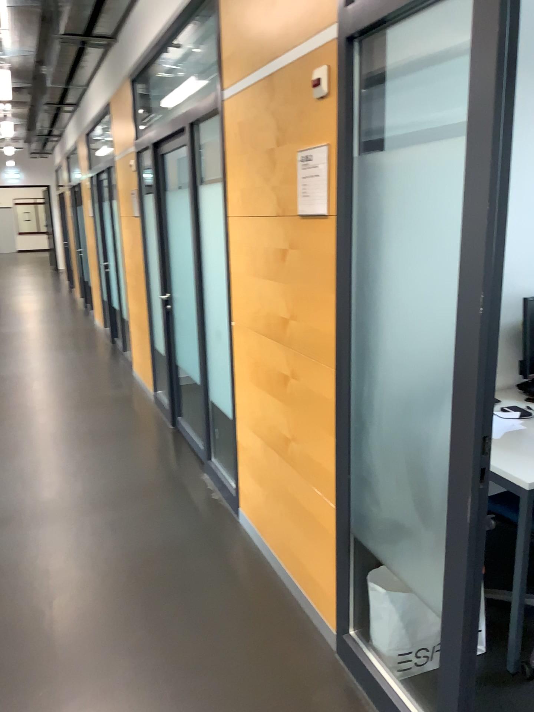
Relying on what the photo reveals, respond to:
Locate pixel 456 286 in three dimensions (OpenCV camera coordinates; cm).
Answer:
(42, -14, 130)

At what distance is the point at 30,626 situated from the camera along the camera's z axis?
236 centimetres

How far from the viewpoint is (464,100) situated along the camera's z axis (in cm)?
217

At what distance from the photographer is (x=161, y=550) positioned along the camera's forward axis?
9.37 ft

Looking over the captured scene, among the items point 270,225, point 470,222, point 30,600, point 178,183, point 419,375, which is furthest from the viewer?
point 178,183

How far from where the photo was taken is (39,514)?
322cm

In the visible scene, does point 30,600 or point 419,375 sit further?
point 30,600

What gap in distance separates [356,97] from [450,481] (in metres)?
1.12

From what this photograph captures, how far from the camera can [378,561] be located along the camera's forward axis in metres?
2.03

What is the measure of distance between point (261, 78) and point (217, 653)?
2.14 meters

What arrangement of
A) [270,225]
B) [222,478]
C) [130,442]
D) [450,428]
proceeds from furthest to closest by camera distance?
[130,442]
[222,478]
[270,225]
[450,428]

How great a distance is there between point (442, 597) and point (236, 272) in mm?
1481

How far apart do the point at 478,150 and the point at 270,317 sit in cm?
132

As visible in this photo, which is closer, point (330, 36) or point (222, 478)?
point (330, 36)

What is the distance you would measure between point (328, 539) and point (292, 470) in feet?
0.95

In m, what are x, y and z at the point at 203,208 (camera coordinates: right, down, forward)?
(-0.30, -0.67, 2.83)

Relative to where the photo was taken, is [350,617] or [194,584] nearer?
[350,617]

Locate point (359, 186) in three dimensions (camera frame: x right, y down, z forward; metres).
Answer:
(0.28, -0.49, 1.79)

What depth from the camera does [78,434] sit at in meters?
4.35

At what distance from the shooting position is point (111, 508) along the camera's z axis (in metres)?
3.26

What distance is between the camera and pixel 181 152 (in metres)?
3.15

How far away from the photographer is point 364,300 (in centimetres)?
185

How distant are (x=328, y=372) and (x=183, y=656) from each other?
1173 mm
